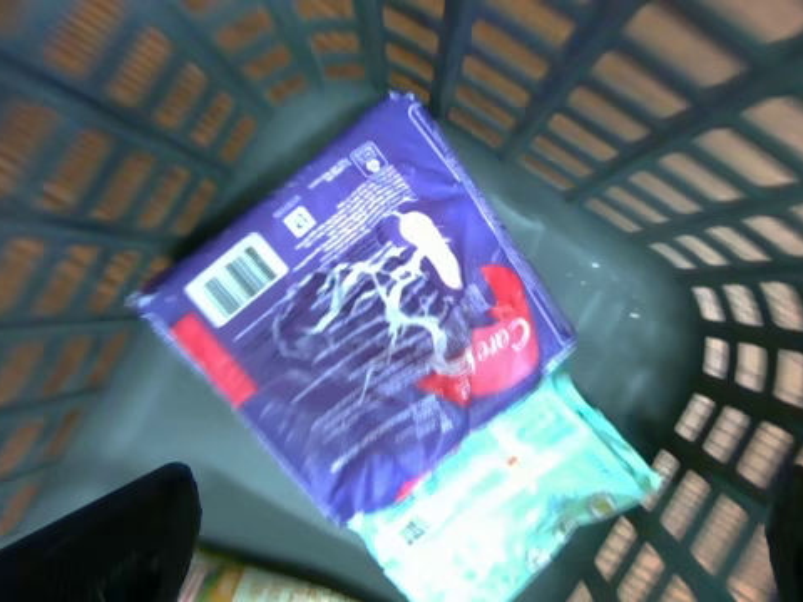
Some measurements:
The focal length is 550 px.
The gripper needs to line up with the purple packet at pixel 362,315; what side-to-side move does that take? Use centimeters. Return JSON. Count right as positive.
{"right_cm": -3.9}
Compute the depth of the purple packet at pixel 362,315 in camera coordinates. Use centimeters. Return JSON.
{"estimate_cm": 19.4}
